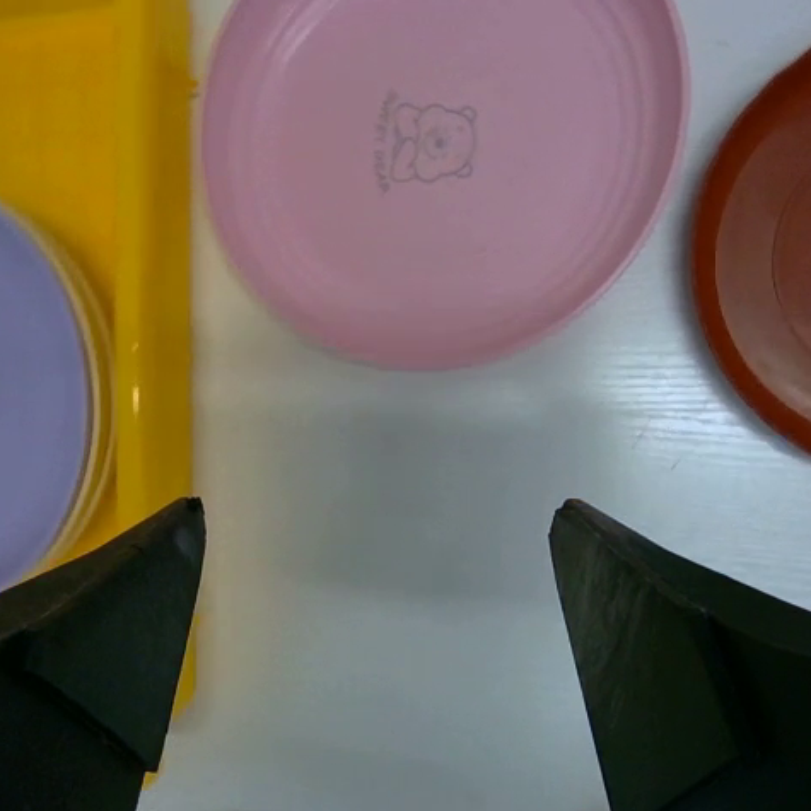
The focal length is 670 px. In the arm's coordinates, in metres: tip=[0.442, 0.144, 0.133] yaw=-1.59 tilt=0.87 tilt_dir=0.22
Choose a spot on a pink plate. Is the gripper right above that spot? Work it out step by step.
Pink plate: at (439, 173)
Going straight down, the gripper lands at: (470, 461)
Gap right in the picture ≈ -0.012 m
Gap up in the picture ≈ 0.124 m
Picture right, in the arm's axes = (cos(yaw), sin(yaw)) = (cos(-1.59), sin(-1.59)) = (-0.019, -1.000)
Picture up, in the arm's axes = (-sin(yaw), cos(yaw)) = (1.000, -0.019)
Move = gap right · picture right + gap up · picture up = -0.012 · (-0.019, -1.000) + 0.124 · (1.000, -0.019) = (0.124, 0.010) m
Target = tip + move = (0.442, 0.144) + (0.124, 0.010) = (0.566, 0.154) m
Distance to move = √(0.124² + 0.010²) = 0.124 m
Lined up (within 0.02 m)? 0.124 ≥ 0.02, so no
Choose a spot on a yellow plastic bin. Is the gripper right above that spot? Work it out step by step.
Yellow plastic bin: at (45, 105)
Going straight down, the gripper lands at: (470, 461)
Gap right in the picture ≈ -0.210 m
Gap up in the picture ≈ 0.175 m
Picture right, in the arm's axes = (cos(yaw), sin(yaw)) = (cos(-1.59), sin(-1.59)) = (-0.019, -1.000)
Picture up, in the arm's axes = (-sin(yaw), cos(yaw)) = (1.000, -0.019)
Move = gap right · picture right + gap up · picture up = -0.210 · (-0.019, -1.000) + 0.175 · (1.000, -0.019) = (0.179, 0.207) m
Target = tip + move = (0.442, 0.144) + (0.179, 0.207) = (0.621, 0.351) m
Distance to move = √(0.179² + 0.207²) = 0.274 m
Lined up (within 0.02 m)? 0.274 ≥ 0.02, so no
